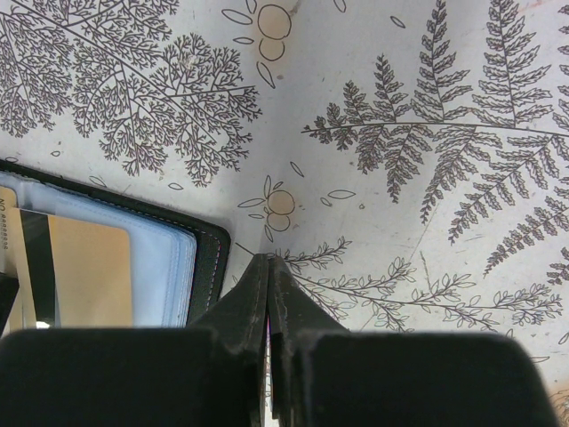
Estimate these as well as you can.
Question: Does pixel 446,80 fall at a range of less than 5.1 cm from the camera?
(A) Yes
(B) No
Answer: (B) No

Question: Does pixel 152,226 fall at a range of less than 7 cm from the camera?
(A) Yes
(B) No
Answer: (B) No

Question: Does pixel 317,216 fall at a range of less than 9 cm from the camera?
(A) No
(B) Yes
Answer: (A) No

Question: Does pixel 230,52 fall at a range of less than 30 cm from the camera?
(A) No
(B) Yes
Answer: (B) Yes

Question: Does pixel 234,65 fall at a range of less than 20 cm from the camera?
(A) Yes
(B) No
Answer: (A) Yes

